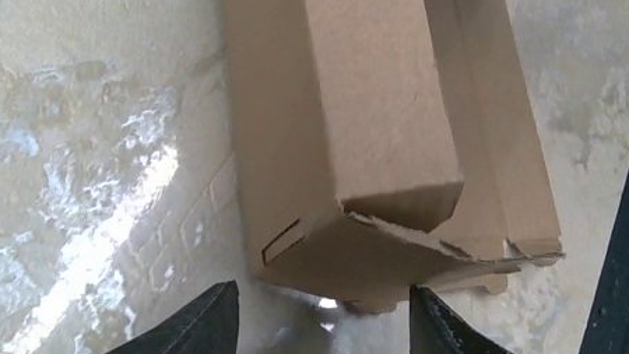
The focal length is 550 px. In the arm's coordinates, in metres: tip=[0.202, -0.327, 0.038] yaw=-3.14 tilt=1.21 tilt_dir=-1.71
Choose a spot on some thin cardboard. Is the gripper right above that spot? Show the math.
Thin cardboard: at (386, 130)
Going straight down, the gripper lands at: (322, 298)
Offset right in the image ~ -0.009 m (as if seen from straight overhead; perspective puts the point's pixel right of the landing spot)
Offset up in the image ~ 0.018 m
Image right, in the arm's axes = (cos(yaw), sin(yaw)) = (cos(-3.14), sin(-3.14)) = (-1.000, -0.002)
Image up, in the arm's axes = (-sin(yaw), cos(yaw)) = (0.002, -1.000)
Move = offset right * image right + offset up * image up = -0.009 * (-1.000, -0.002) + 0.018 * (0.002, -1.000) = (0.009, -0.018) m
Target = tip + move = (0.202, -0.327) + (0.009, -0.018) = (0.211, -0.345) m
Length of the move = sqrt(0.009**2 + (-0.018)**2) = 0.02012 m
Lined up (within 0.02 m)? 0.02012 >= 0.02, so no
